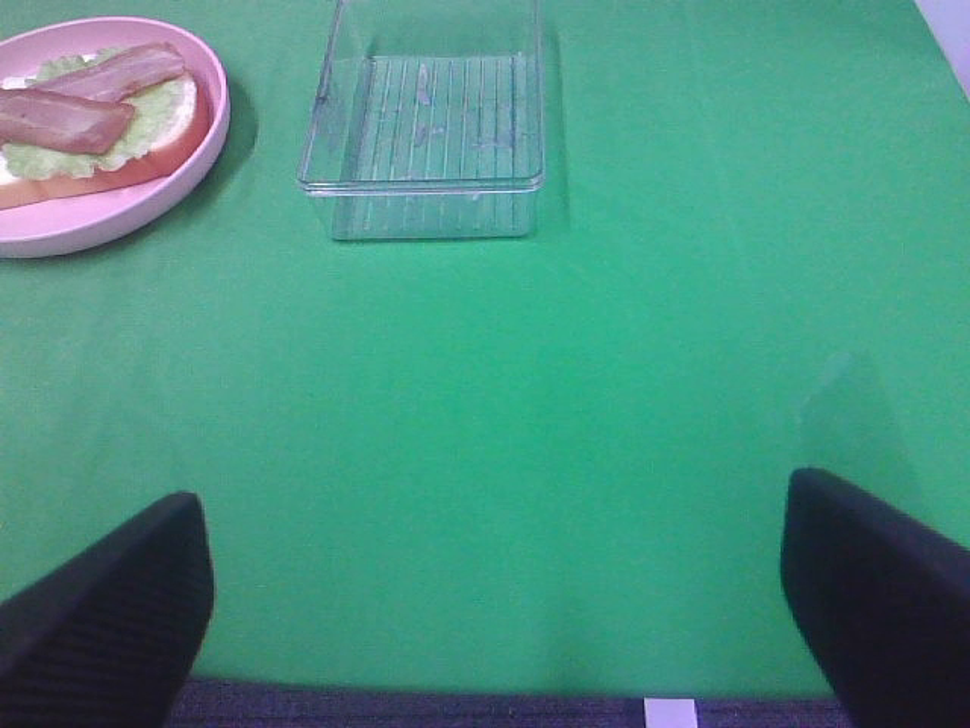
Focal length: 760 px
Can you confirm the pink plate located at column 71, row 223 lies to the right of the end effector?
no

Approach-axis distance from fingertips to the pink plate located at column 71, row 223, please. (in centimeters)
~34.8cm

